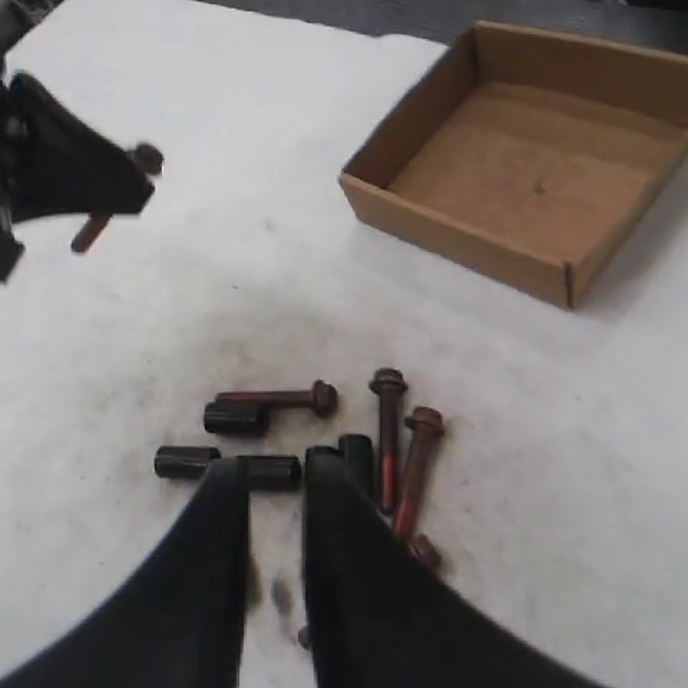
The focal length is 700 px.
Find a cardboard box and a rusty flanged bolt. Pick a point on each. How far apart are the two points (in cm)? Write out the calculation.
Cardboard box: pixel (528, 151), depth: about 44.2 cm
Rusty flanged bolt: pixel (321, 400), depth: about 37.7 cm
Gap in the image plane: about 19.9 cm
Depth gap = 44.2 - 37.7 = 6.5 cm
Total distance = sqrt(gap in the image plane^2 + depth gap^2) = sqrt(19.9^2 + 6.5^2) = 20.9 cm
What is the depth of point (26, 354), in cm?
49.5
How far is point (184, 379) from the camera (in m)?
0.434
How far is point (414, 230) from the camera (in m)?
0.417
